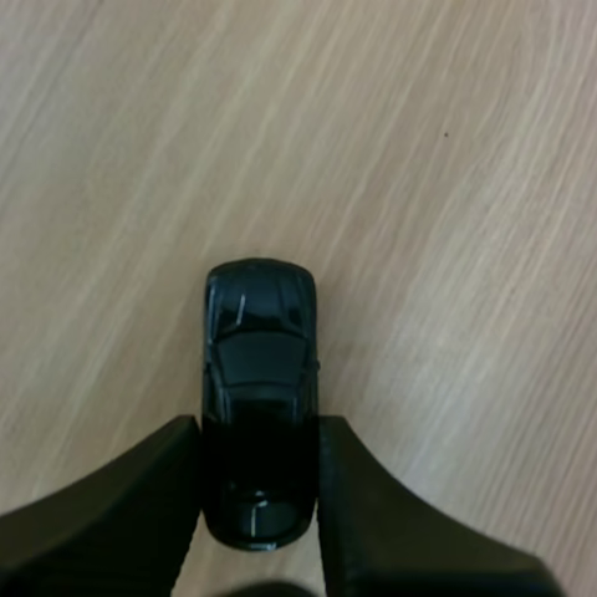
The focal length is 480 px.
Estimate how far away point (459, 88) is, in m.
0.138
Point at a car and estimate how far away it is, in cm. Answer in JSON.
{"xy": [259, 351], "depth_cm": 10.7}
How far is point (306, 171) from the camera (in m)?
0.132
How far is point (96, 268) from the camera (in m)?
0.125
